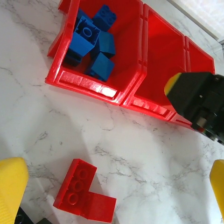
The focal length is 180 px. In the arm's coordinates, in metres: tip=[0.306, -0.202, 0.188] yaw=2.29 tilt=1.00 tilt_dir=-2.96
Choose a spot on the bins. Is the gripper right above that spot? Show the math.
Bins: at (87, 84)
Going straight down, the gripper lands at: (31, 166)
Gap right in the picture: about 0.049 m
Gap up in the picture: about 0.112 m
Picture right, in the arm's axes = (cos(yaw), sin(yaw)) = (cos(2.29), sin(2.29)) = (-0.659, 0.752)
Picture up, in the arm's axes = (-sin(yaw), cos(yaw)) = (-0.752, -0.659)
Move = gap right * picture right + gap up * picture up = 0.049 * (-0.659, 0.752) + 0.112 * (-0.752, -0.659) = (-0.117, -0.037) m
New position = tip + move = (0.306, -0.202) + (-0.117, -0.037) = (0.189, -0.239) m
Length of the move = sqrt((-0.117)^2 + (-0.037)^2) = 0.123 m
Lined up (within 0.02 m)? 0.123 >= 0.02, so no
